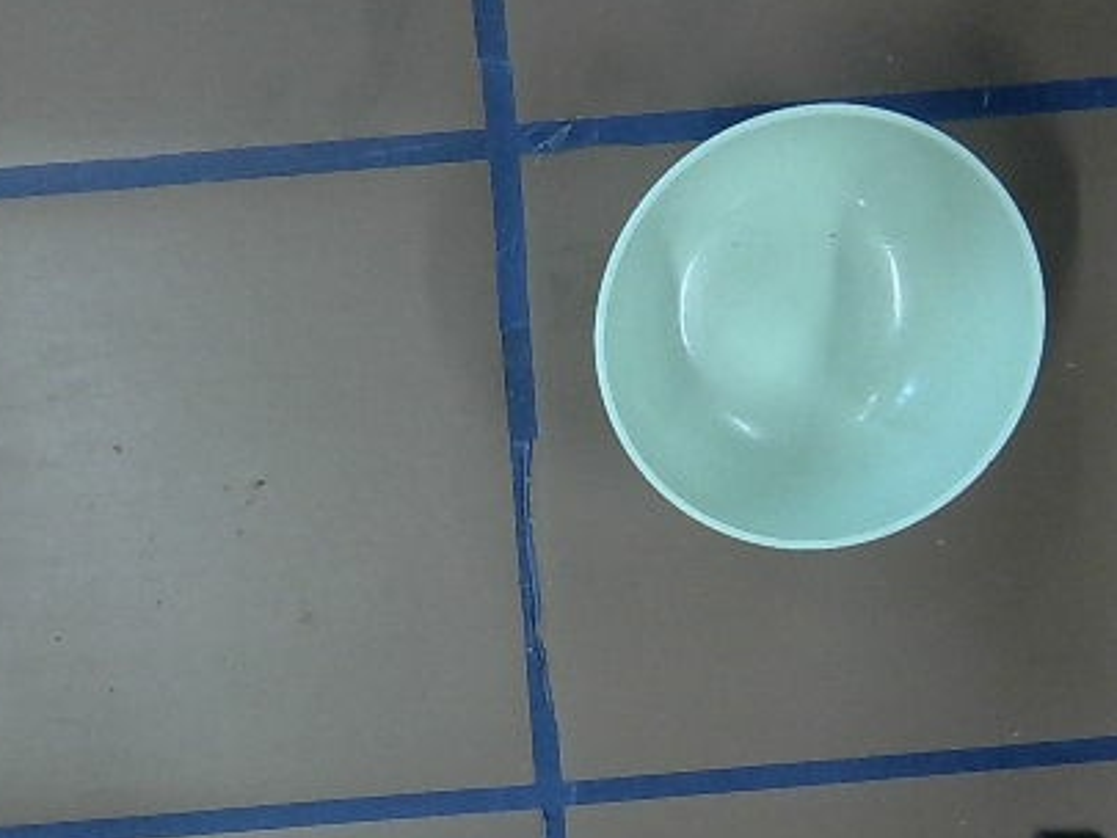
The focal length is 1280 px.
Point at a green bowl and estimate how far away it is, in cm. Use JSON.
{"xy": [823, 315], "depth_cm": 43.9}
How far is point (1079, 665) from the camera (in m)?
0.48
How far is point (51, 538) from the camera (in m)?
0.46
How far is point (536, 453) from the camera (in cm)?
45.2
